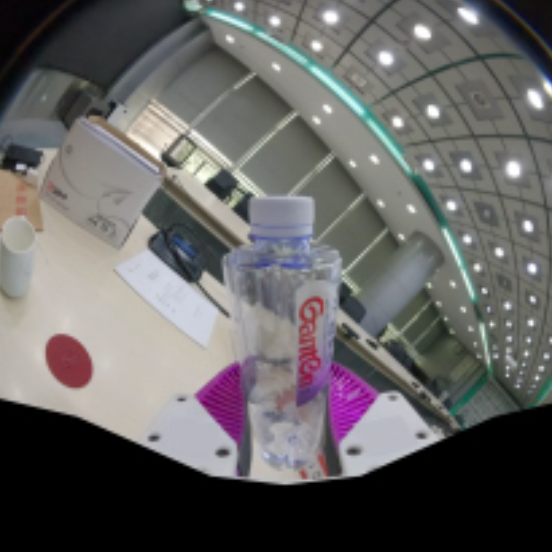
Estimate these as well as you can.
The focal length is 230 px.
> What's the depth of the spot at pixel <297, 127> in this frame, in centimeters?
455cm.
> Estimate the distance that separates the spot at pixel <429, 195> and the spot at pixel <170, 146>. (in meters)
4.96m.
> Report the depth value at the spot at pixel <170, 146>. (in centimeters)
397cm.
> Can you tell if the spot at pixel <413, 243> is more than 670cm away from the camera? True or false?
False.
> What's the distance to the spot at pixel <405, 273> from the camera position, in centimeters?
432cm.
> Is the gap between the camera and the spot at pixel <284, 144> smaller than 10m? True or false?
True.
